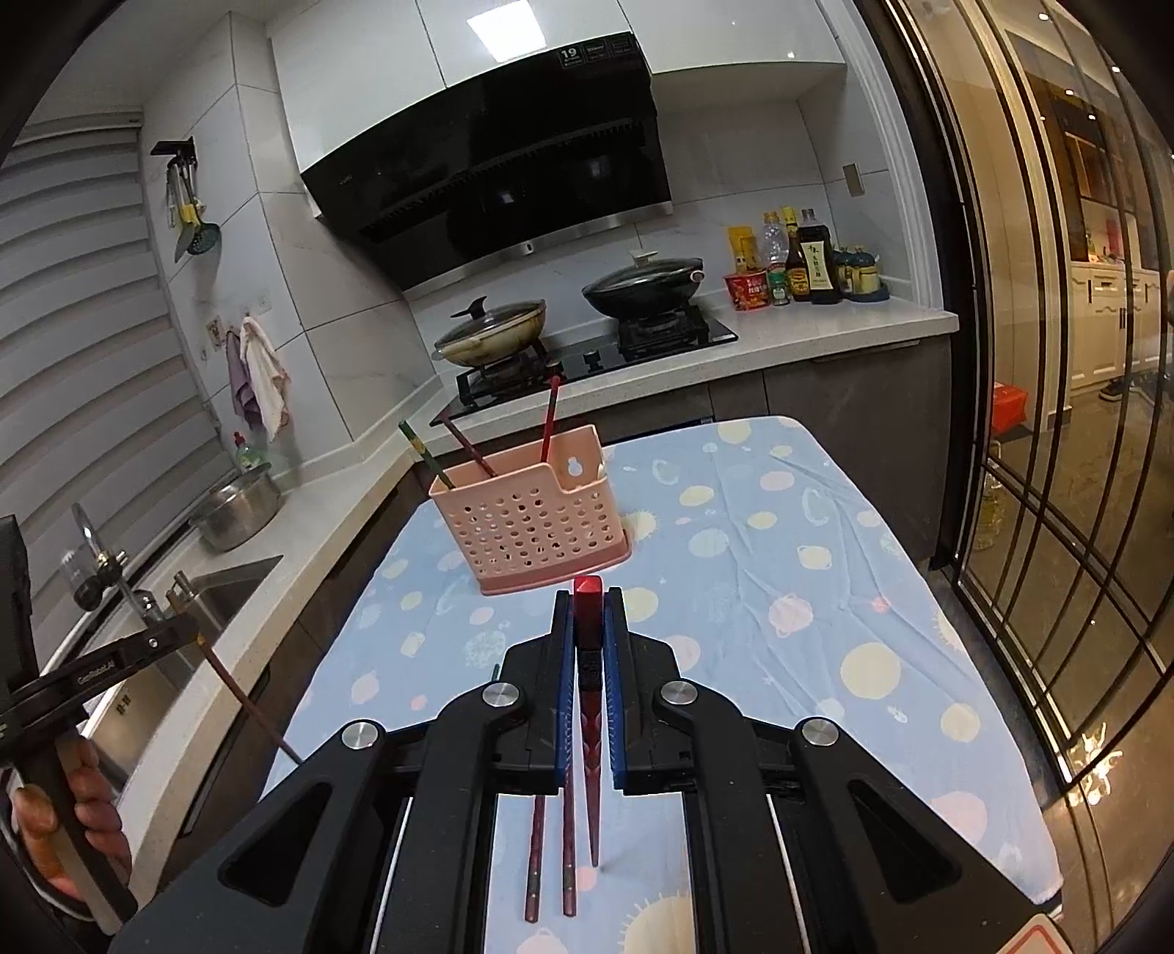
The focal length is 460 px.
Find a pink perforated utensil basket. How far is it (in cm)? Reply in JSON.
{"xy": [536, 525], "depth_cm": 48.1}
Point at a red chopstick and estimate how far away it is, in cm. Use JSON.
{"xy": [548, 432], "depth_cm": 48.0}
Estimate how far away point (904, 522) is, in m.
1.03
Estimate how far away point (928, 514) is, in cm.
101.5
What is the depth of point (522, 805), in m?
0.28
